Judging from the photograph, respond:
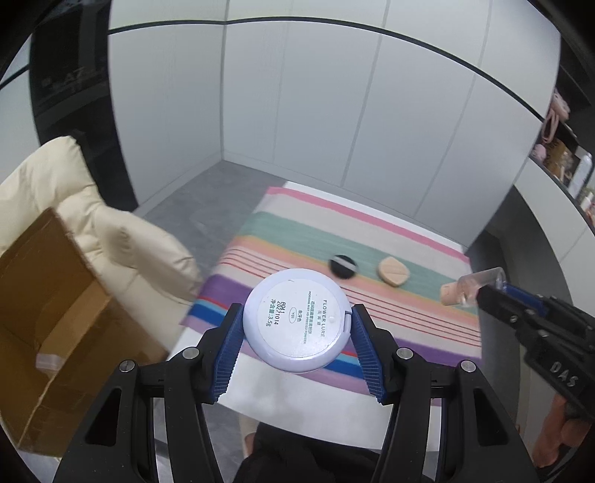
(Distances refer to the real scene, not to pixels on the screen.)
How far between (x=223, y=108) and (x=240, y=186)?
56.4 cm

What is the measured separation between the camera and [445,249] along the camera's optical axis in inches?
20.37

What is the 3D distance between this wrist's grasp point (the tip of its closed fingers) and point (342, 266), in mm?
300

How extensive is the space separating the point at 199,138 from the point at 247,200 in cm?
53.0

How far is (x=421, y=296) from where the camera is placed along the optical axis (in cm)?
41.2

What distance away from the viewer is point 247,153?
1.416 metres

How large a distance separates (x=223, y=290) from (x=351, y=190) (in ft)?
3.632

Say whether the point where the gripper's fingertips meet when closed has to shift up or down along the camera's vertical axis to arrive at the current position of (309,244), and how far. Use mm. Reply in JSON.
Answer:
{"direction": "up", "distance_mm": 49}

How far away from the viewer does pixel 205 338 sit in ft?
0.287

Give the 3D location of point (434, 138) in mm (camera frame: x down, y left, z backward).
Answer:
(-551, -674, -857)

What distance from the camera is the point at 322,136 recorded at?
3.717 ft

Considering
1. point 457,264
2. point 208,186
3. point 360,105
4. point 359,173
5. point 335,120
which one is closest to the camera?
point 457,264

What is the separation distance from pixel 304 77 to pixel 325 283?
1.213 meters

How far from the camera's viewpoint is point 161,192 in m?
1.133

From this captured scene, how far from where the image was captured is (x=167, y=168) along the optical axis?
109.3 cm

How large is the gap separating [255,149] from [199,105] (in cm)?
48.2

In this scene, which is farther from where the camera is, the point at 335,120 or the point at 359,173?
the point at 359,173

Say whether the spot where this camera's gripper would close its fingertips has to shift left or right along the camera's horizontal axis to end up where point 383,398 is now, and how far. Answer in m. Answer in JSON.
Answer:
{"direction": "right", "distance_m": 0.031}

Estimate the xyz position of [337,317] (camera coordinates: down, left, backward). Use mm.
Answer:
(33, -21, -109)

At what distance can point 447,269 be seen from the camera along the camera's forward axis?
47.2 centimetres

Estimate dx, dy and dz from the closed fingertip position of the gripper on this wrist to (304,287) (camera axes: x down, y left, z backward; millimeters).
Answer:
(-16, -4, 13)

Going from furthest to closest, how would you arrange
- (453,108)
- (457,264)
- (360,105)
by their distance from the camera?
1. (360,105)
2. (453,108)
3. (457,264)

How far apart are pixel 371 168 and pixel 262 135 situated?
0.685 meters

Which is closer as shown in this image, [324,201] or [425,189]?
[324,201]

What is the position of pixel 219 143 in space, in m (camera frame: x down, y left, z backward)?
(-0.760, 0.536, -1.419)

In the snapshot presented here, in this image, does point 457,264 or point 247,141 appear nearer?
point 457,264

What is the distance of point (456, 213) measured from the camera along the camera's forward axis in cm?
105.3
